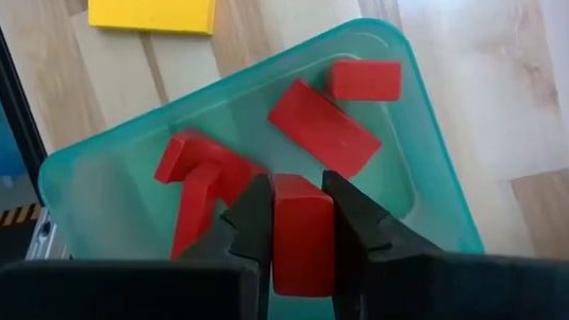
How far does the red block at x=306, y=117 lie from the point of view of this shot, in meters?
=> 0.190
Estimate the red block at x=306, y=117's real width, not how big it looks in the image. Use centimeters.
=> 2.8
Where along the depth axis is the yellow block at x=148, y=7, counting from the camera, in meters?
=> 0.198
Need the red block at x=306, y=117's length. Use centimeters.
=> 5.8
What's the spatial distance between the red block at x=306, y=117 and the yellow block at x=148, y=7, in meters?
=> 0.110
